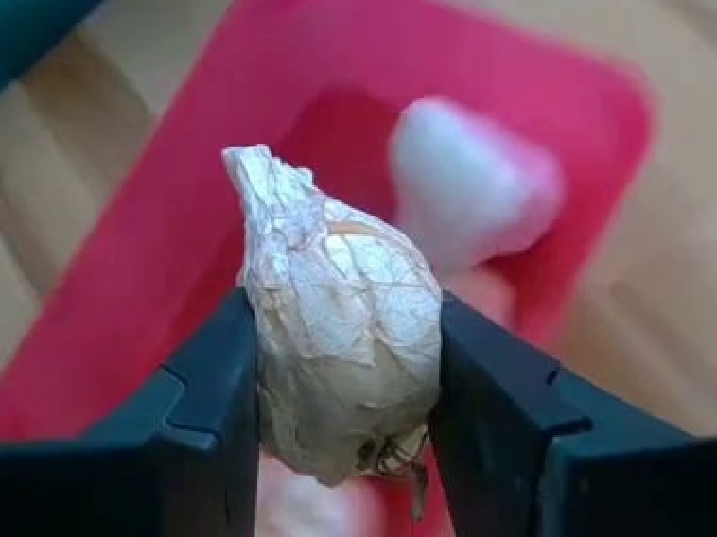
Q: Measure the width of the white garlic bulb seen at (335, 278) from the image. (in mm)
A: 27mm.
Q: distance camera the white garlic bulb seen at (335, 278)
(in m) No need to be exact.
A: 0.09m.
